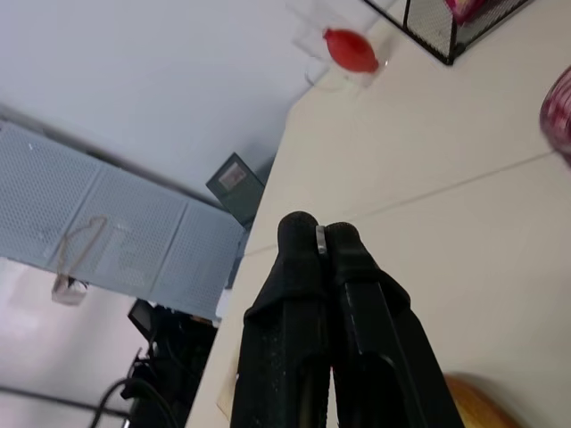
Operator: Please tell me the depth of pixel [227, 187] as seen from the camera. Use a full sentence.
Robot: The range from the camera to pixel [227, 187] is 120.9 centimetres.
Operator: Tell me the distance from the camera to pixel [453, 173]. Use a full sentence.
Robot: The camera is separated from pixel [453, 173] by 28.7 centimetres.
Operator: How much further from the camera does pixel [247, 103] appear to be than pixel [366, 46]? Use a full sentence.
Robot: The additional distance from the camera to pixel [247, 103], beyond pixel [366, 46], is 41.9 centimetres.
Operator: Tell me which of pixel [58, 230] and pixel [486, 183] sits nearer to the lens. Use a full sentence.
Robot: Between pixel [58, 230] and pixel [486, 183], the one that comes first in depth is pixel [486, 183].
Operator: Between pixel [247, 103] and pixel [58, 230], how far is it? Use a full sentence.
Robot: The vector from pixel [58, 230] to pixel [247, 103] has a length of 93.0 centimetres.
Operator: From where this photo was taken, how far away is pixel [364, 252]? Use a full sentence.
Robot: The camera is separated from pixel [364, 252] by 7.9 centimetres.
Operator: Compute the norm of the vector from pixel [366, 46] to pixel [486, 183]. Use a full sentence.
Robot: The vector from pixel [366, 46] to pixel [486, 183] has a length of 31.4 centimetres.
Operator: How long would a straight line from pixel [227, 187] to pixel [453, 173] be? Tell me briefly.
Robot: Straight-line distance, pixel [227, 187] to pixel [453, 173]: 97.9 centimetres.
